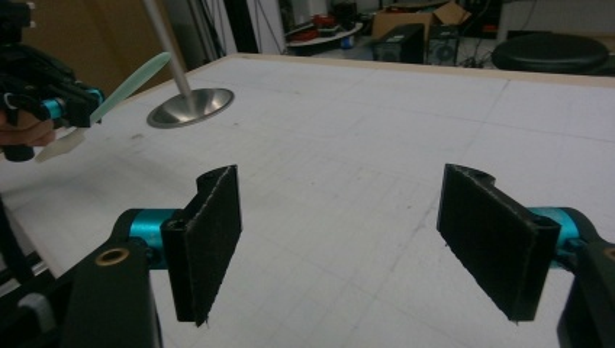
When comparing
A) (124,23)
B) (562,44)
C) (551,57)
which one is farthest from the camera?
(124,23)

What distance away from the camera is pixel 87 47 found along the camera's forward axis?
5.109 feet

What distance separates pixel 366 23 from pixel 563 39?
7.843 ft

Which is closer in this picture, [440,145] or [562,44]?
[440,145]

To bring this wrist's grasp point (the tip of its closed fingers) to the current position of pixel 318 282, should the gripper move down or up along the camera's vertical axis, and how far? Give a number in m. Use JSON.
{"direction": "down", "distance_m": 0.069}

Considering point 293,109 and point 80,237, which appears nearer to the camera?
point 80,237

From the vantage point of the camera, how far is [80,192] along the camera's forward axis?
368mm

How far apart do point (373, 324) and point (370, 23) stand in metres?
3.45

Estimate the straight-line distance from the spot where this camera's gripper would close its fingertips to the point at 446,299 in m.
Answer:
0.13

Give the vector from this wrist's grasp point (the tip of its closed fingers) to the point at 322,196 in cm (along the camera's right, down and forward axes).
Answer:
(0.5, 1.5, 18.0)

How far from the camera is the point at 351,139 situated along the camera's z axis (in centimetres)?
36.6

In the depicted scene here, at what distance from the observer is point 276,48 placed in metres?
2.63

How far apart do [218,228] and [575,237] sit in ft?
0.28

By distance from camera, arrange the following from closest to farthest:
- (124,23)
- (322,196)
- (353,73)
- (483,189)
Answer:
(483,189), (322,196), (353,73), (124,23)

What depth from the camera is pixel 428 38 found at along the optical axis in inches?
70.00

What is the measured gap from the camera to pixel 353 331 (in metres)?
0.19

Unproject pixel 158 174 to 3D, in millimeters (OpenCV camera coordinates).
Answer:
(-175, 2, 371)

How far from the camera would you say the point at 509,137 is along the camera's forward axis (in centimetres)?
32.2

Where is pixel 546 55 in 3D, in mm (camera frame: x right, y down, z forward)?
(759, -375, 995)

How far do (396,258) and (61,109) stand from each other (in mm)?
289

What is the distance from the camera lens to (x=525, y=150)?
30.1 cm

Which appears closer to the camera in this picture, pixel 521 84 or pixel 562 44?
pixel 521 84

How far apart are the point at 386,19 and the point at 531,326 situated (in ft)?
9.38

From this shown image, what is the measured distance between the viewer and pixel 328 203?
0.28 m

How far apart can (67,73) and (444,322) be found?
367 millimetres

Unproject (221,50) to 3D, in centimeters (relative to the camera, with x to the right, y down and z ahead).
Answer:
(-39.1, -55.8, 142.1)

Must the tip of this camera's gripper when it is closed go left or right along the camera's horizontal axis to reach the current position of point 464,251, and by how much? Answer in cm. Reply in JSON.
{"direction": "right", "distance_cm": 3.6}
